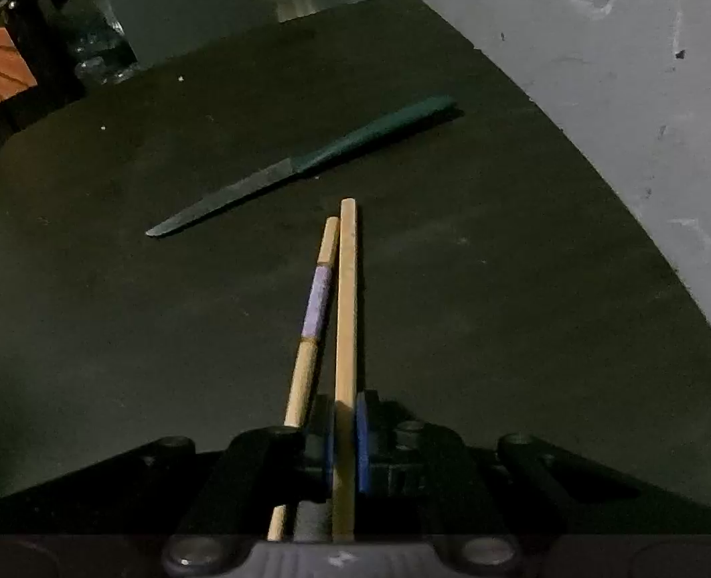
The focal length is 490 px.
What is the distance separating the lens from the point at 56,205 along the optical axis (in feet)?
1.07

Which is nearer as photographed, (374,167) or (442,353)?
(442,353)

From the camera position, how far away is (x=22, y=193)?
36.2cm

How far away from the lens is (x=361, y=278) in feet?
0.72

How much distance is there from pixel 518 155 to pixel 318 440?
208 mm

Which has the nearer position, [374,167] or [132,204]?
[374,167]

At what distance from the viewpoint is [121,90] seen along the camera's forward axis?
442 mm

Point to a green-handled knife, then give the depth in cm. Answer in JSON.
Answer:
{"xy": [310, 164], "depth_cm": 27.4}

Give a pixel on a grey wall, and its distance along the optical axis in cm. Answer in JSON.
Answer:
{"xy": [672, 90], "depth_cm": 15.5}

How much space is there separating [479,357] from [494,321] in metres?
0.02

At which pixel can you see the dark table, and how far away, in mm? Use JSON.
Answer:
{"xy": [103, 291], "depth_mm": 252}

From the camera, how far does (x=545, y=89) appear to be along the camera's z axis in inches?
10.49

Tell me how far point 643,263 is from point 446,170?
0.367ft

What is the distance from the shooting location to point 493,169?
24.8cm

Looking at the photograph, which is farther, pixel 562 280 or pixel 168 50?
pixel 168 50

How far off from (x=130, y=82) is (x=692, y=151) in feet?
1.64

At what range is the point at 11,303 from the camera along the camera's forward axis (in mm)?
269

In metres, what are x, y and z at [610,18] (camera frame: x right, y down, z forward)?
(0.113, -0.118, 0.174)

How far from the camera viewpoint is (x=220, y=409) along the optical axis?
192 mm

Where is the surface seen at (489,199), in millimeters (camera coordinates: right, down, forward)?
(65, -43, 234)

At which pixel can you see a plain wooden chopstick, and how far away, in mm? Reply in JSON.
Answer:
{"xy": [347, 305], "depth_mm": 203}
